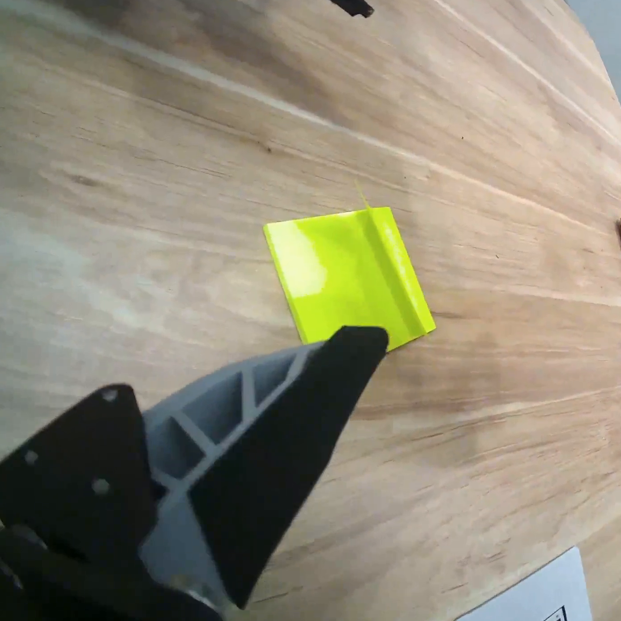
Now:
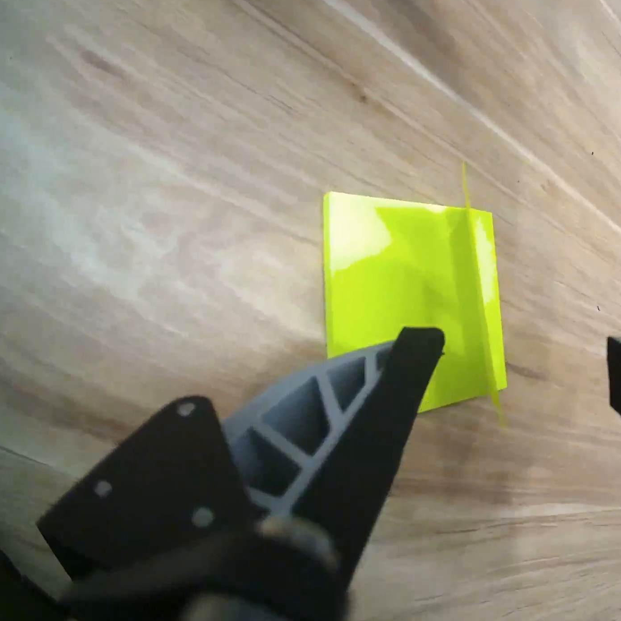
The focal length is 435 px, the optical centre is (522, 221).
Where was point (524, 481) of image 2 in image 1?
[470, 393]
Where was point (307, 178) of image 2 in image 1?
[249, 219]
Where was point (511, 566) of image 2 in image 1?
[477, 455]
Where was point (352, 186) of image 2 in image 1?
[281, 215]
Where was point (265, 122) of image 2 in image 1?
[207, 188]
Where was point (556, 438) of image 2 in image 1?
[487, 358]
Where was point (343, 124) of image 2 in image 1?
[260, 173]
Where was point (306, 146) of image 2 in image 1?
[240, 196]
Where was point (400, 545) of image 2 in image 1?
[389, 452]
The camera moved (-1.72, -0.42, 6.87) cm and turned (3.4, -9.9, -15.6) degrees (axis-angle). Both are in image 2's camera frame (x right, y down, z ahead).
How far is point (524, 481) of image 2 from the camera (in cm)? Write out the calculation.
In image 1: (470, 393)
Lens distortion: too large to triangulate
Depth by eye ≈ 18.5 cm
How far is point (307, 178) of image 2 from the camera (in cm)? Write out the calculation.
In image 1: (249, 219)
Lens distortion: too large to triangulate
Depth by eye ≈ 14.0 cm
